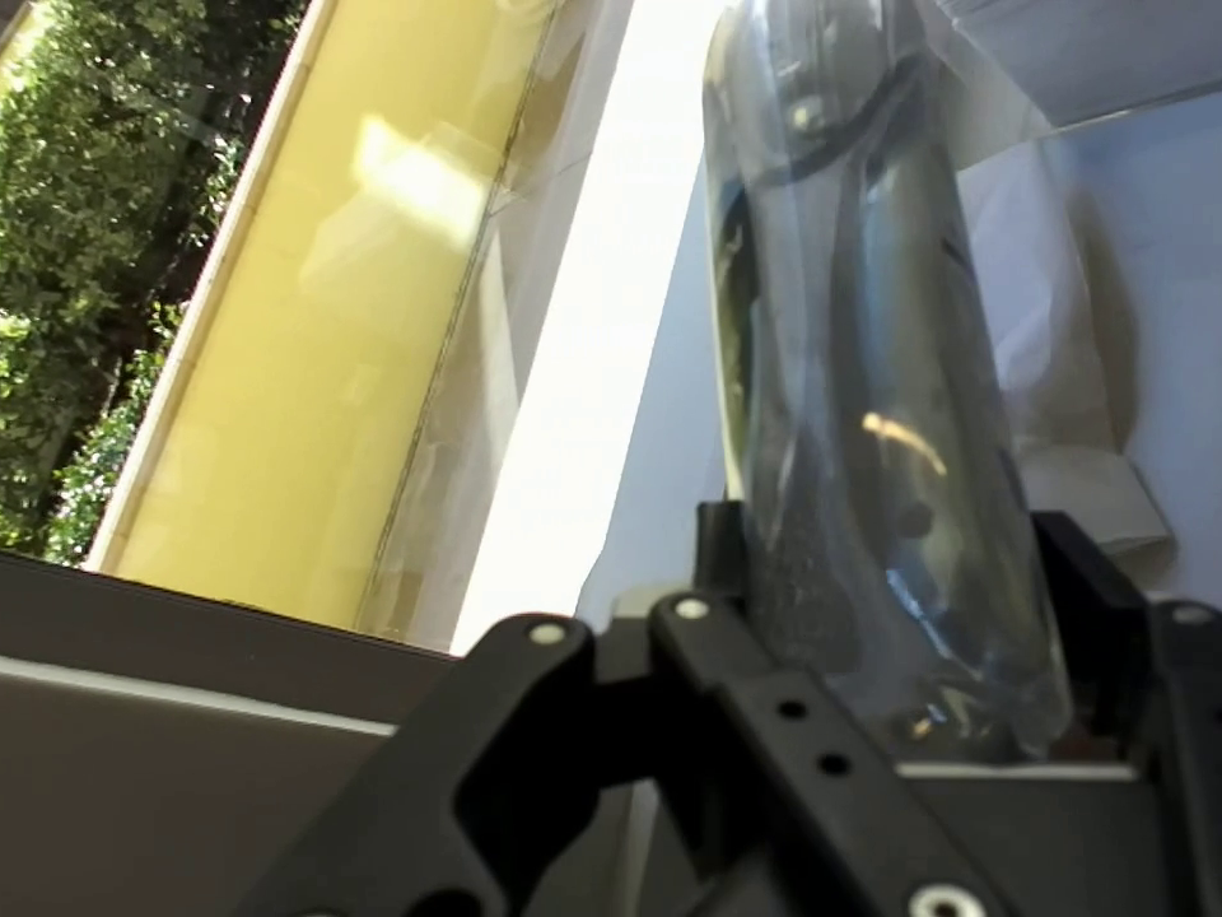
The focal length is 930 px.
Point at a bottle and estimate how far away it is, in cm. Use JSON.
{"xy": [899, 600], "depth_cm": 14.7}
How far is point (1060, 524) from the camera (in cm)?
15.5
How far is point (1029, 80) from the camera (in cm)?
48.2
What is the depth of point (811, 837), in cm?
7.7
